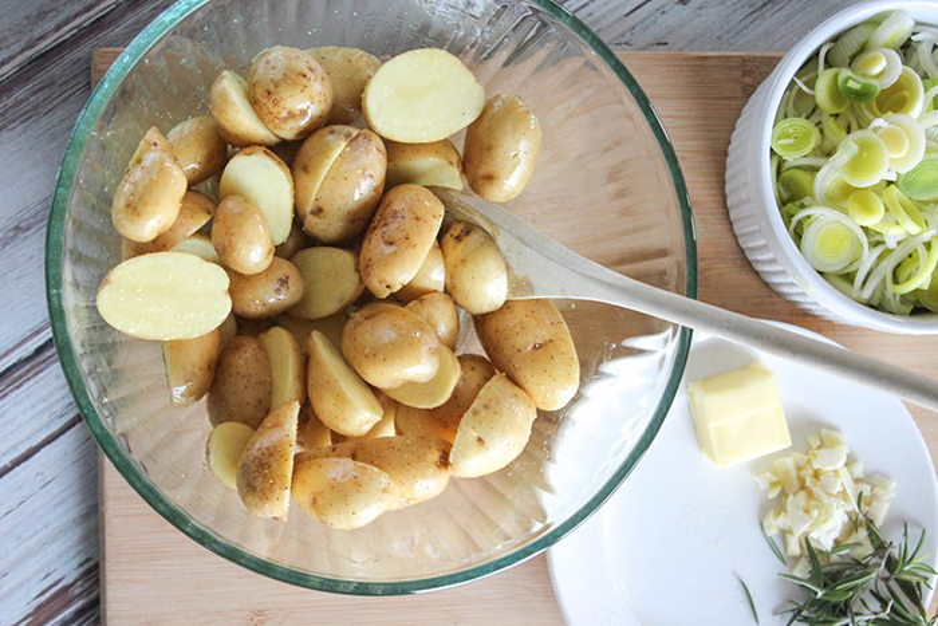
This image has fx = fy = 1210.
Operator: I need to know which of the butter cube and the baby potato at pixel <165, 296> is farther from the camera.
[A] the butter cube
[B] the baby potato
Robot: [A]
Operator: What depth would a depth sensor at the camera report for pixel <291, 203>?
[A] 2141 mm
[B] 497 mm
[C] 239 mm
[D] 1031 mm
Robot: [B]
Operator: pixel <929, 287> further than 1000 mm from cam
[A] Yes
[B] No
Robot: [B]
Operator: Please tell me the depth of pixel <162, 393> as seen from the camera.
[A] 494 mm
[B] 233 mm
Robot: [A]
